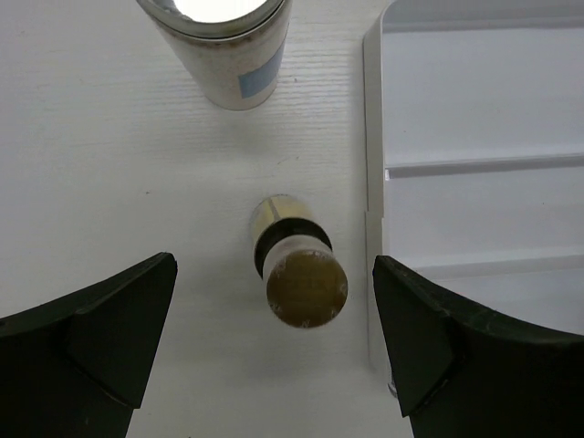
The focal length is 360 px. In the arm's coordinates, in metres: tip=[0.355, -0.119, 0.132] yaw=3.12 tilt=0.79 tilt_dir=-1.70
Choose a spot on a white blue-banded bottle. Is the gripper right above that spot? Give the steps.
White blue-banded bottle: at (234, 46)
Spot straight below the gripper: (272, 262)
Offset right in the image ≈ -0.014 m
Offset up in the image ≈ 0.082 m
Image right, in the arm's axes = (cos(yaw), sin(yaw)) = (cos(3.12), sin(3.12)) = (-1.000, 0.022)
Image up, in the arm's axes = (-sin(yaw), cos(yaw)) = (-0.022, -1.000)
Move = offset right * image right + offset up * image up = -0.014 * (-1.000, 0.022) + 0.082 * (-0.022, -1.000) = (0.012, -0.082) m
New position = tip + move = (0.355, -0.119) + (0.012, -0.082) = (0.367, -0.201) m
Distance to move = sqrt(0.012^2 + (-0.082)^2) = 0.083 m
Lined up (within 0.02 m)? 0.083 >= 0.02, so no
